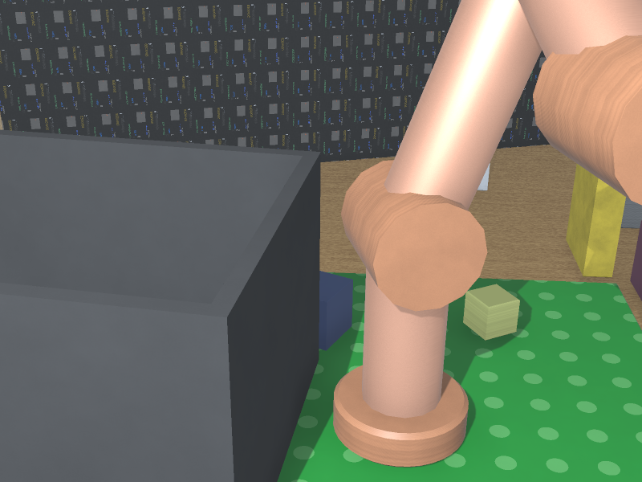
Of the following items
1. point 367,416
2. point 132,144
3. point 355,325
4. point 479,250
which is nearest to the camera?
point 479,250

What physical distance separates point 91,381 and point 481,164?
1.038 feet

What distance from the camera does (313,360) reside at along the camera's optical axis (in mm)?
820

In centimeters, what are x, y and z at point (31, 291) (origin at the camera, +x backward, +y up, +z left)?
(-52.0, -3.1, 17.8)

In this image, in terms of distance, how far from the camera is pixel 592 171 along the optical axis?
507 millimetres

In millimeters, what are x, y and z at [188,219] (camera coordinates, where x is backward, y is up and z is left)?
(-799, 20, 124)

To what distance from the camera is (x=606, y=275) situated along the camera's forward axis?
3.048 metres

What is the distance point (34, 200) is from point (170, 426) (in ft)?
1.224

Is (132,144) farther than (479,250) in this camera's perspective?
Yes

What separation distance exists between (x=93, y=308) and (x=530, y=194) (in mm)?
3446

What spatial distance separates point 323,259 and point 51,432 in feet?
8.601

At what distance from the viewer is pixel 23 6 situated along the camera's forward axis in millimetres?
3511

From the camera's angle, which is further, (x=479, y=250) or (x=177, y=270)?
(x=177, y=270)

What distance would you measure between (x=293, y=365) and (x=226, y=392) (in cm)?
20.4

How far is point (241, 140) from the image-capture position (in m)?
3.989

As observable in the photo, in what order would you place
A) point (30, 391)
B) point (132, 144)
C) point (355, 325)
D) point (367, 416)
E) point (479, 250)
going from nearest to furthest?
point (30, 391) → point (479, 250) → point (367, 416) → point (132, 144) → point (355, 325)

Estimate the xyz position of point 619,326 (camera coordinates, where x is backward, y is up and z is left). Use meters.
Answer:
(-0.919, -0.093, -0.323)

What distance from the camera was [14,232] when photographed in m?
0.841

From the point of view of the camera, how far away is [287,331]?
2.230 feet

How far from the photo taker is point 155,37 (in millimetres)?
3695

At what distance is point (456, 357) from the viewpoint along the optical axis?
86.1 centimetres

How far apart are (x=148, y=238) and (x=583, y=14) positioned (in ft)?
1.518

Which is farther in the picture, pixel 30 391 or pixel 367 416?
pixel 367 416
